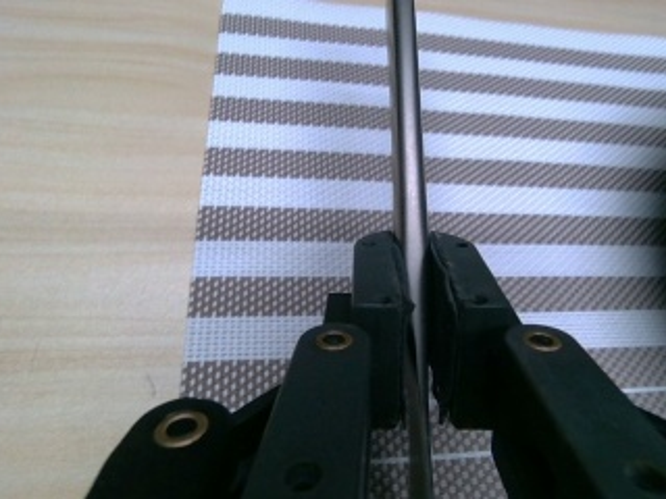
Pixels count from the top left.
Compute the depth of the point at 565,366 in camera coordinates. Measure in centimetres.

Approx. 6.2 centimetres.

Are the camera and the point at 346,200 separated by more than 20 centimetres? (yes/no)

No.

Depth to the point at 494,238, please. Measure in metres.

Approx. 0.136 metres.

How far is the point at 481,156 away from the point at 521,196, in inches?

Approx. 0.8 inches.

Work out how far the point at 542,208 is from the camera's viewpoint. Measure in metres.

Approx. 0.143 metres.

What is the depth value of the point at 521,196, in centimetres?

Approx. 14.5 centimetres.

